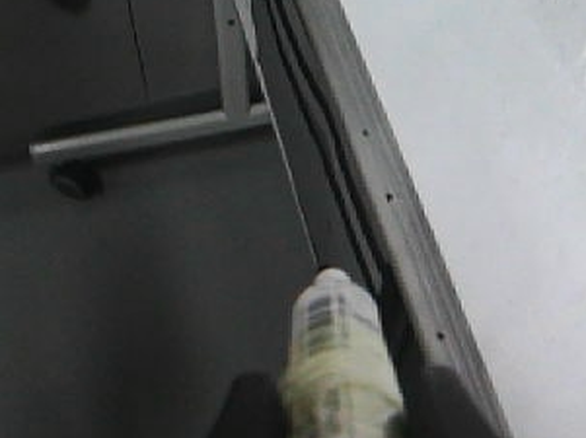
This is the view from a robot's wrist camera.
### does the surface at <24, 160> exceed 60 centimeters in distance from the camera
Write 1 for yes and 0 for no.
1

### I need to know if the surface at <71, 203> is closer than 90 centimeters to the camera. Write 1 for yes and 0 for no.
0

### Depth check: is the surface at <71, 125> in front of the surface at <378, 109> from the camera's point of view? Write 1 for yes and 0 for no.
0

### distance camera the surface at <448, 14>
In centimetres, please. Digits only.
39.2

